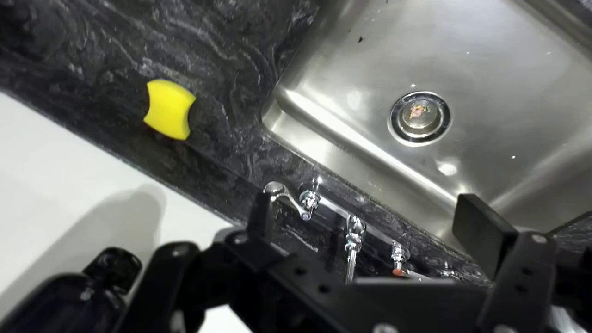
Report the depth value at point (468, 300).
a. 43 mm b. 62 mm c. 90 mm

c.

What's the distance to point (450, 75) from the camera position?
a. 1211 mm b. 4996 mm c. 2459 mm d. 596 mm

d.

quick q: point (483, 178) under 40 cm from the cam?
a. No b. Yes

a.

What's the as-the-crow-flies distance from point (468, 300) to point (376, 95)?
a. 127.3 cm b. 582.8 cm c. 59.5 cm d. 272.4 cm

c.

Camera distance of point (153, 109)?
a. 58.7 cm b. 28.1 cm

a.

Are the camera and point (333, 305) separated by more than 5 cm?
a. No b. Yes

b.

